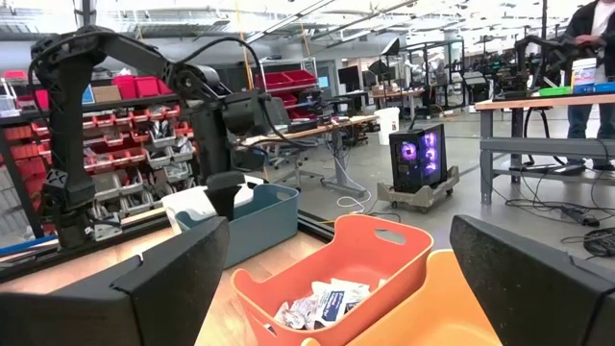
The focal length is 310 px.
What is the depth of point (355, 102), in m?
4.561
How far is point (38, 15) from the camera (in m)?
3.462
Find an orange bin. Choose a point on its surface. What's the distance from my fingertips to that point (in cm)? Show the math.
Where the fingertips would meet: at (338, 227), depth ~ 10.9 cm
Orange bin: at (361, 259), depth ~ 44.0 cm
Forward = object depth - fingertip depth = 44.0 - 10.9 = 33.1 cm
Right of the fingertips ~ 6.5 cm
Down from the fingertips ~ 10.1 cm
Distance = sqrt(forward**2 + right**2 + down**2) = sqrt(33.1**2 + 6.5**2 + 10.1**2) = 35.2 cm
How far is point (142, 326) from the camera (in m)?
0.061
